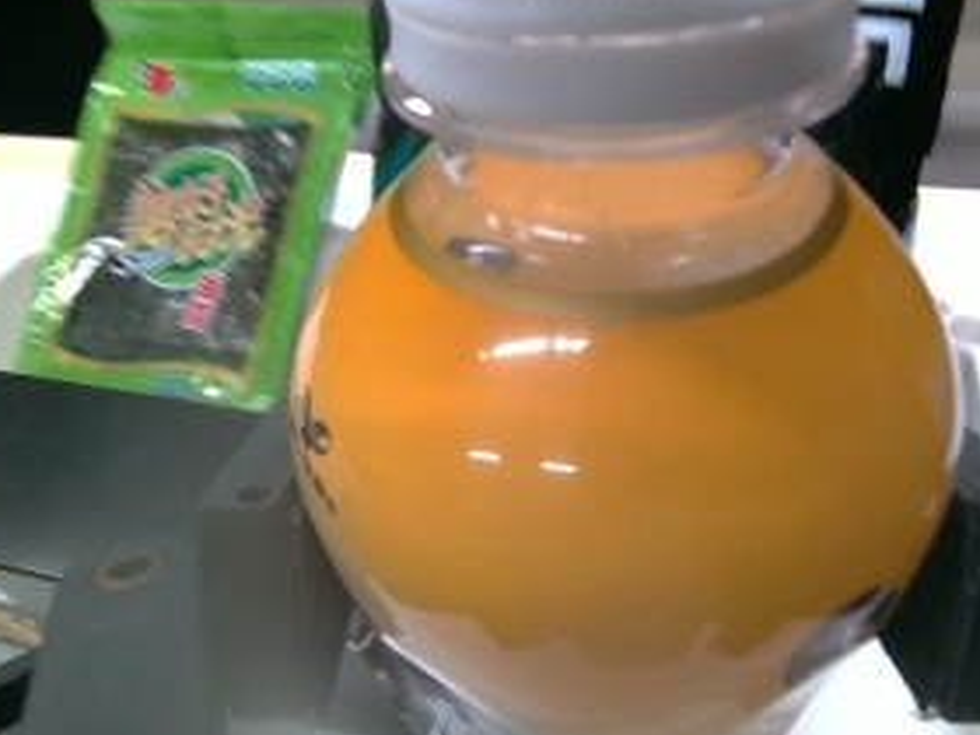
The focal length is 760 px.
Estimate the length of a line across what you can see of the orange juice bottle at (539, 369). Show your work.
Physical span ≈ 5.6 cm
Edge pixels: (295, 369), (950, 369)
Span in the image = 950 − 295 = 655 px
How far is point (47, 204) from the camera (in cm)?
37.6
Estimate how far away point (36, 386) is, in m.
0.18
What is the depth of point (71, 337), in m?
0.25
